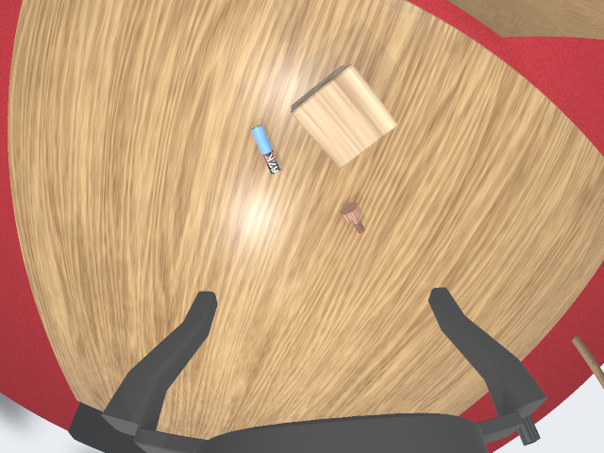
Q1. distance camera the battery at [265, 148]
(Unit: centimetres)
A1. ~25.1 centimetres

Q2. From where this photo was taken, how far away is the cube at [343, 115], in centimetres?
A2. ~19.7 centimetres

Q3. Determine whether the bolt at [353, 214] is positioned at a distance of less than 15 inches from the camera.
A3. yes

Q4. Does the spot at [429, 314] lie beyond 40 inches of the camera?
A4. no

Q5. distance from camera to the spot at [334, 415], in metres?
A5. ~0.509 metres

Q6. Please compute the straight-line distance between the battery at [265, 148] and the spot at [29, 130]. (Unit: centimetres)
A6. ~28.2 centimetres

